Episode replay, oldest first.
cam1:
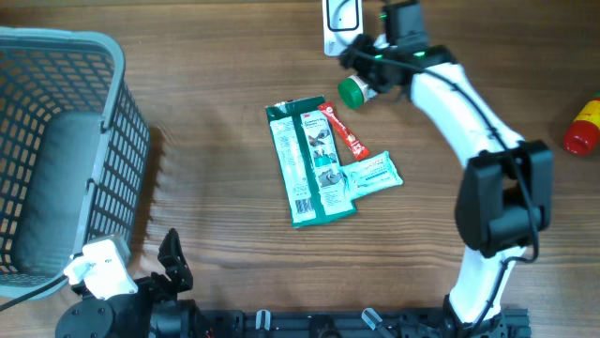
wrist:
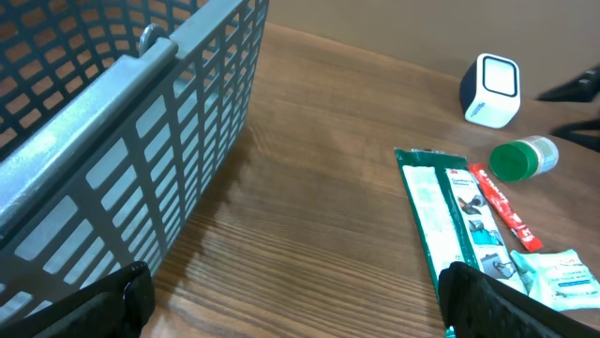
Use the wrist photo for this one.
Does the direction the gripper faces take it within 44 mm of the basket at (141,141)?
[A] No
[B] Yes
A
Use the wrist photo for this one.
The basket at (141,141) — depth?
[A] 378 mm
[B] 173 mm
B
